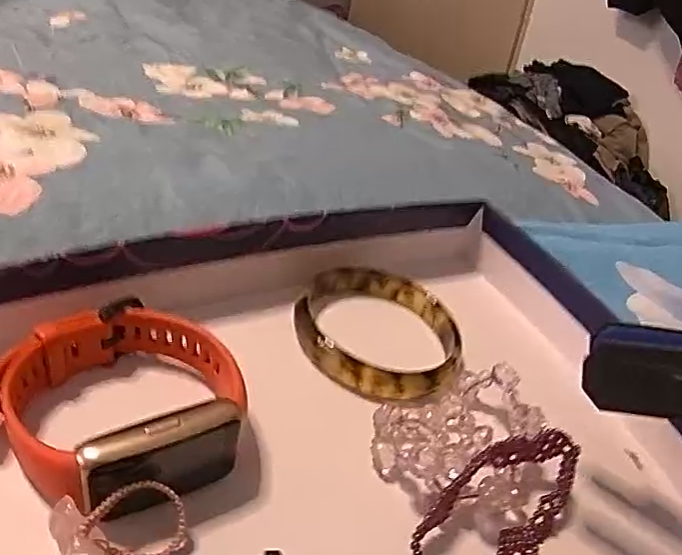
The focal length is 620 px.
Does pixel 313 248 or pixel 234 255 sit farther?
pixel 313 248

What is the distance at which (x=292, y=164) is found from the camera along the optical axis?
1.623 feet

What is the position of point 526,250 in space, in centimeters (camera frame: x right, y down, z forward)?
(8.3, -1.5, 26.5)

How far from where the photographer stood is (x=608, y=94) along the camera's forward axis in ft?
5.112

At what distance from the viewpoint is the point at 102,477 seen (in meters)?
0.124

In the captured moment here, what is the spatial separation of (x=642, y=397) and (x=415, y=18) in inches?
92.44

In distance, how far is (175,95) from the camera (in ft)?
2.175

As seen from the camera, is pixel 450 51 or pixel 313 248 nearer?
pixel 313 248

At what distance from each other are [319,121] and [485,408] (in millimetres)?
488

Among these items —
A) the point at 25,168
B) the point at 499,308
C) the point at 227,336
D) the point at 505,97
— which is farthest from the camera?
the point at 505,97

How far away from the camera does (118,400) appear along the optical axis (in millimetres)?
167

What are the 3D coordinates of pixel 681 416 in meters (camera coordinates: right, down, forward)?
(0.091, 0.029, 0.141)

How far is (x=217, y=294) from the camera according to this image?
20.8 cm

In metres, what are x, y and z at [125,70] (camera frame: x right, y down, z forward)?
(-0.251, -0.270, 0.713)

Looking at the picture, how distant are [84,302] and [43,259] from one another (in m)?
0.019

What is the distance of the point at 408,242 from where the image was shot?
0.258 meters

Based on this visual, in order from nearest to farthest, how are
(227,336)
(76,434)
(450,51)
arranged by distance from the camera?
(76,434) → (227,336) → (450,51)

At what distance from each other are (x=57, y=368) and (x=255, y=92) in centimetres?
61.4

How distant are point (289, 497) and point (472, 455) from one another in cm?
6.2

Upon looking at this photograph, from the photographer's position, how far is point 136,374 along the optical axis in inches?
6.98

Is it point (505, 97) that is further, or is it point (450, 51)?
point (450, 51)

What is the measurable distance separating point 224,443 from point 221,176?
32.0 centimetres

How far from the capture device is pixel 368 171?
545 millimetres
